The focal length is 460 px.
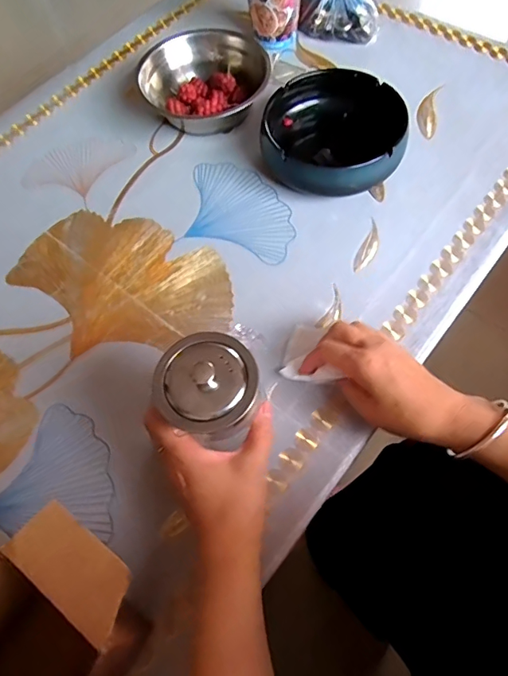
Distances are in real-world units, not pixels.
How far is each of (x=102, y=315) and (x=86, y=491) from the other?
0.177 metres

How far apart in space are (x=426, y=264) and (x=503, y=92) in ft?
1.004

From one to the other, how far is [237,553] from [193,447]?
0.256ft

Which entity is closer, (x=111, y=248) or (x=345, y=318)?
(x=345, y=318)

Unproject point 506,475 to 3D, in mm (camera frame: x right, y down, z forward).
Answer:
(189, 103, 343)

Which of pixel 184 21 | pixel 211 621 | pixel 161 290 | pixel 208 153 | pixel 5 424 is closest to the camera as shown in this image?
pixel 211 621

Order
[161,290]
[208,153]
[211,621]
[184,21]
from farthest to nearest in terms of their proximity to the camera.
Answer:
1. [184,21]
2. [208,153]
3. [161,290]
4. [211,621]

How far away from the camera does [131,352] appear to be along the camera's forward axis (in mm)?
456

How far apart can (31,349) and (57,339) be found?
27 mm

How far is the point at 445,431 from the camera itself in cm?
34.5

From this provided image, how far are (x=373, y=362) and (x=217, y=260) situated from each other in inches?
8.42

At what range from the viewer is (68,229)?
1.744 feet

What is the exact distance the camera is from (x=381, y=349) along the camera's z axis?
15.04 inches

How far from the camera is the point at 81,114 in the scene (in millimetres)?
621

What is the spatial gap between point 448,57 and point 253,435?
1.953 ft

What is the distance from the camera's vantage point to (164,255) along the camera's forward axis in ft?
1.669

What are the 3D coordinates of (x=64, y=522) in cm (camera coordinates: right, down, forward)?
(-11.7, 11.4, 28.3)

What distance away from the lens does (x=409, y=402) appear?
0.353 m

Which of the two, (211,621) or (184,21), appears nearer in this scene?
(211,621)

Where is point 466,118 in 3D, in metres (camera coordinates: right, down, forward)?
(0.269, -0.278, 0.580)

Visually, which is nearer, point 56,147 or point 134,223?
point 134,223

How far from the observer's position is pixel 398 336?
0.452m

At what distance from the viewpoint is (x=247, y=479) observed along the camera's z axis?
0.334 meters
